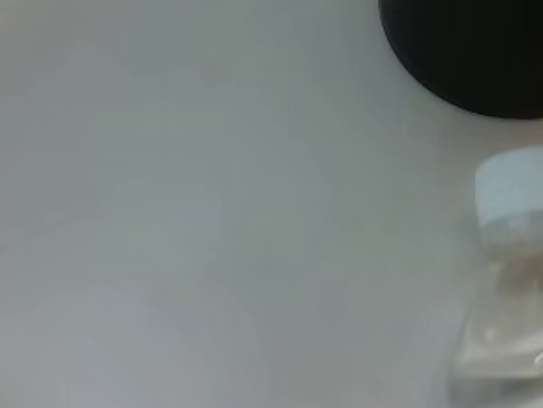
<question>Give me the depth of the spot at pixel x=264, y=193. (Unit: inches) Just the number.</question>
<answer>11.7</answer>
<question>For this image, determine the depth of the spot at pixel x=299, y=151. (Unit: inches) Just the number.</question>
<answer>11.8</answer>
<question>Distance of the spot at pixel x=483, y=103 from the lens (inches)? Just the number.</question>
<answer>11.5</answer>
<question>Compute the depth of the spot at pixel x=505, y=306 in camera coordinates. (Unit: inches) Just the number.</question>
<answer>10.3</answer>
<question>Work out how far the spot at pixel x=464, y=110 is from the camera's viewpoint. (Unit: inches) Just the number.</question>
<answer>11.8</answer>
